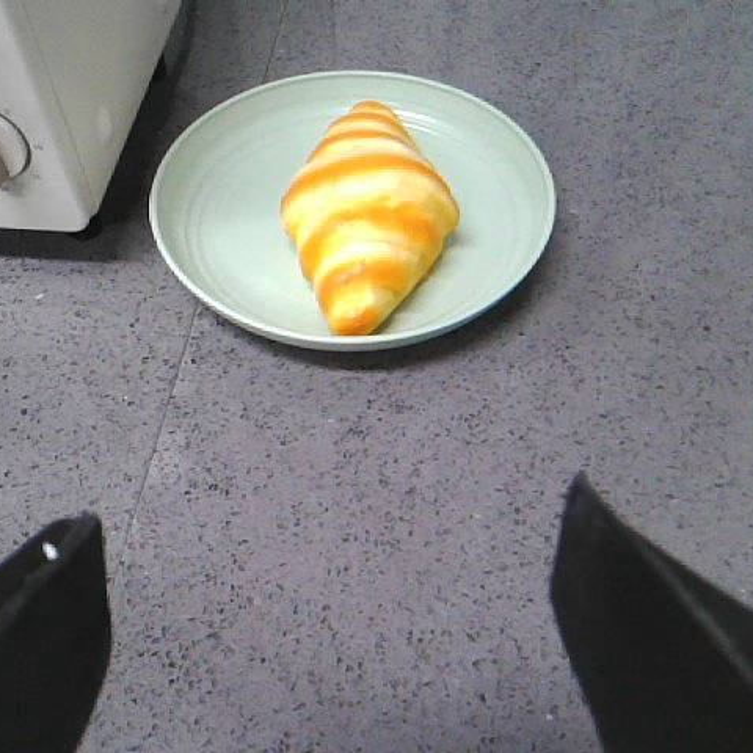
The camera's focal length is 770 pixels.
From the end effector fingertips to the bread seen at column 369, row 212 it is 24.7 cm.
